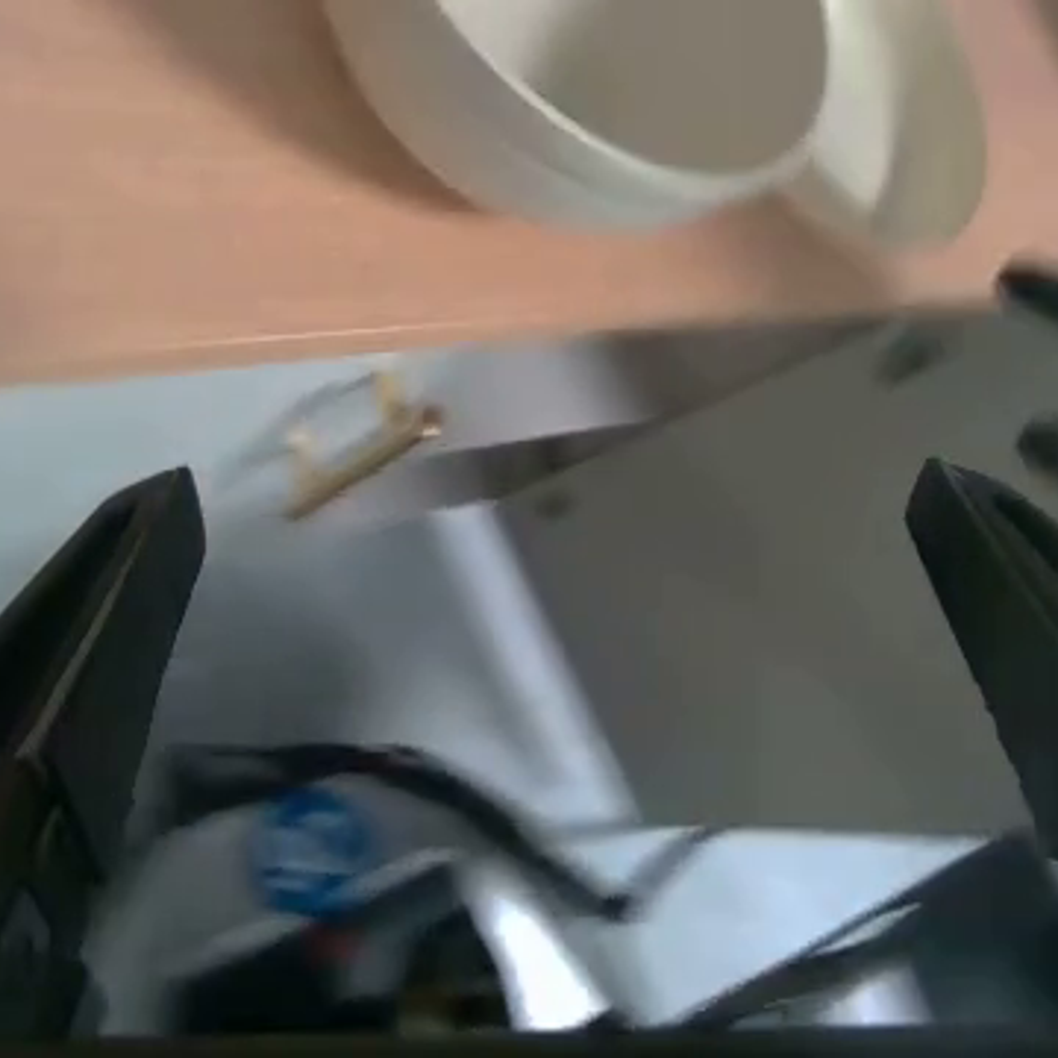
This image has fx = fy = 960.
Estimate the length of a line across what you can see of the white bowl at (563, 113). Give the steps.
True span ≈ 10.8 cm
Opposite edges: (380, 113), (815, 113)
Span in pixels = 815 − 380 = 435 px
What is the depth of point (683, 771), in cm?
99.2
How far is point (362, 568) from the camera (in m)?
1.092
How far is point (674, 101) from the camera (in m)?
0.266
